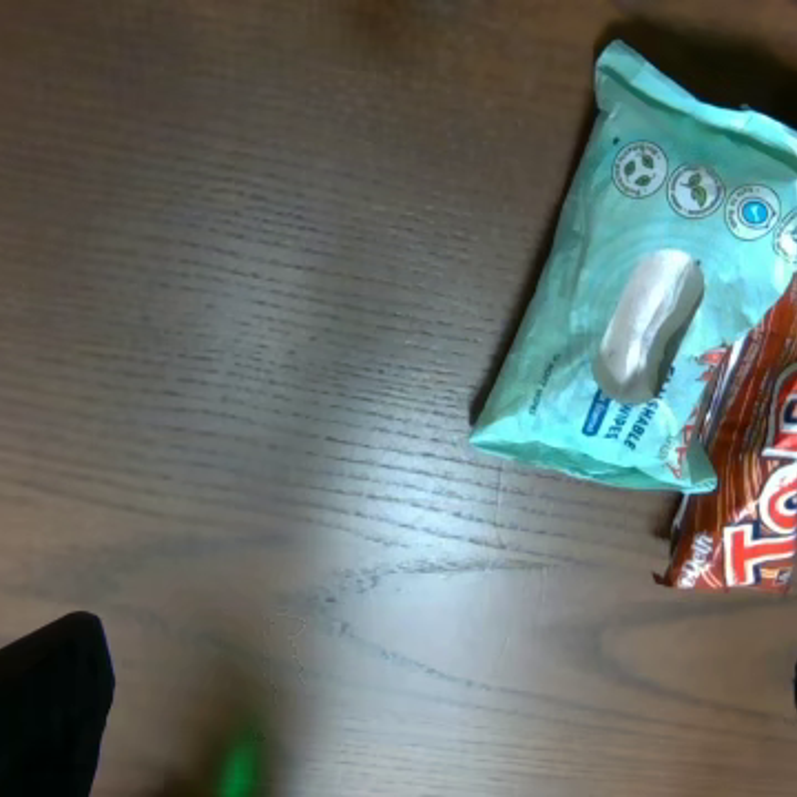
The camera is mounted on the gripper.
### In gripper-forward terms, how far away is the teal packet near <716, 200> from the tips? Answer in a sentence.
In the gripper's forward direction, the gap from the tips to the teal packet near <716, 200> measures 11.2 centimeters.

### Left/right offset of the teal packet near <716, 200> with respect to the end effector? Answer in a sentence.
The left/right displacement of the teal packet near <716, 200> relative to the tool tip is 6.6 centimeters to the right.

